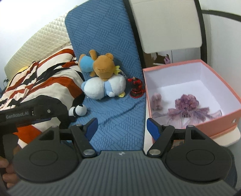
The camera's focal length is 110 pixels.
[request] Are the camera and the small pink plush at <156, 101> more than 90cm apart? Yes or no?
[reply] no
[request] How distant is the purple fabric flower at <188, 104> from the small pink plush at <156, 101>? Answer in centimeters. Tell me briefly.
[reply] Just about 12.6cm.
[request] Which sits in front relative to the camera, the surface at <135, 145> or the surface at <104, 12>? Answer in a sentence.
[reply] The surface at <135, 145> is closest.
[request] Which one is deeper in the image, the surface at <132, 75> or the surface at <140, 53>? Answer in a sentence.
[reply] The surface at <132, 75> is more distant.
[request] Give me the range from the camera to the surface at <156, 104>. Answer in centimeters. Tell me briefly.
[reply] About 41.6cm from the camera.
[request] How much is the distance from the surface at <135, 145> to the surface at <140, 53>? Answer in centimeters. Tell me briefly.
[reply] Just about 37.8cm.
